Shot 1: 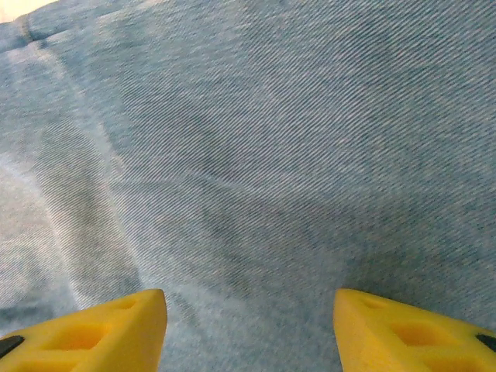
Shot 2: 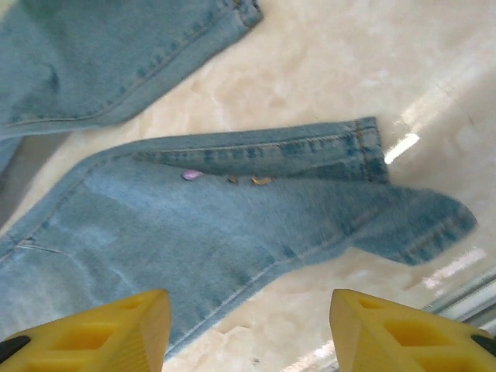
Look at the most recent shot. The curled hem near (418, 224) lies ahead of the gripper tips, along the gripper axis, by ten centimetres.
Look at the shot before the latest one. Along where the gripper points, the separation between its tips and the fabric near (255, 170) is four centimetres.
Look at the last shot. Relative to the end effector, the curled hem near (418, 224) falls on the right.
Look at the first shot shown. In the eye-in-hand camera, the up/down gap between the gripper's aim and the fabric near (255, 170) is three centimetres up.
